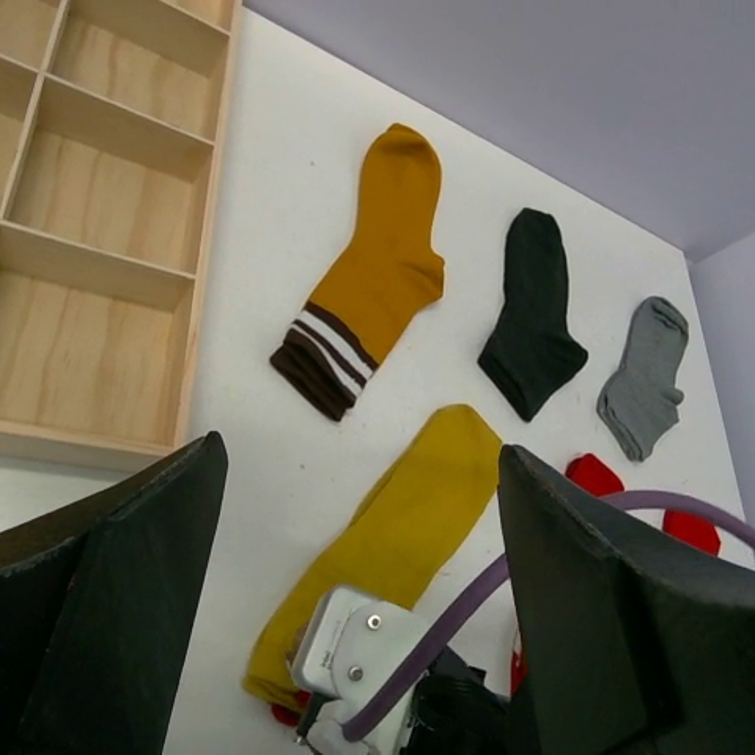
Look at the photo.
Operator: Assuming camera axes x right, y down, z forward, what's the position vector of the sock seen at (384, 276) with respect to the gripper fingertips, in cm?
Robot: (0.6, -10.7, 37.4)
